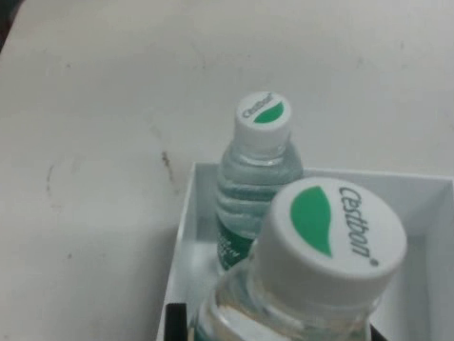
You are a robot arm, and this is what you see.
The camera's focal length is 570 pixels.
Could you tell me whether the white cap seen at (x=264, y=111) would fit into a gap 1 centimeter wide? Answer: no
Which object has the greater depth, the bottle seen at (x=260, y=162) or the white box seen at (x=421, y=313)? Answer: the white box
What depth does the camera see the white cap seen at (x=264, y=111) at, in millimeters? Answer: 320 millimeters
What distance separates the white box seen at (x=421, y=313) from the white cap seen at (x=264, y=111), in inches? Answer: 8.7 inches
